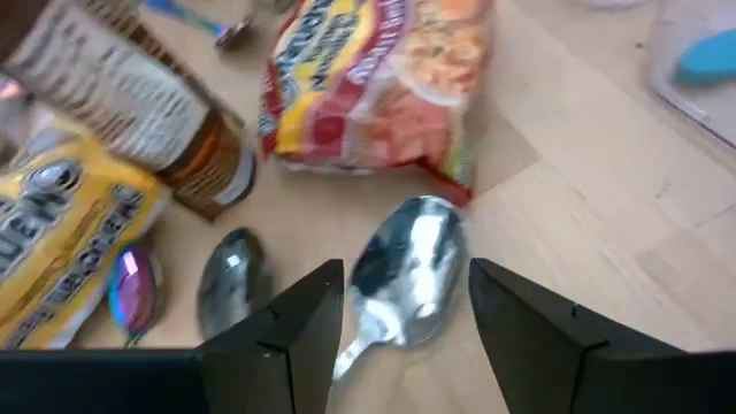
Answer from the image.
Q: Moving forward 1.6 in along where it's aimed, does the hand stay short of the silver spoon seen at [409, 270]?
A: no
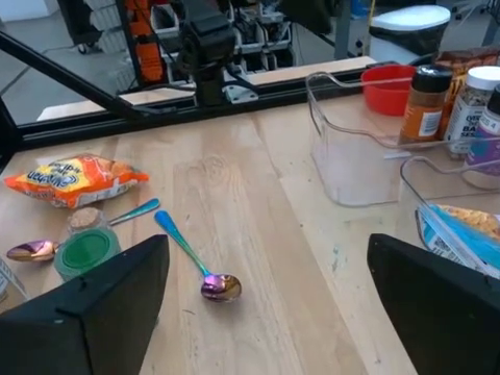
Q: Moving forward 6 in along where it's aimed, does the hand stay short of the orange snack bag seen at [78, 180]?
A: yes
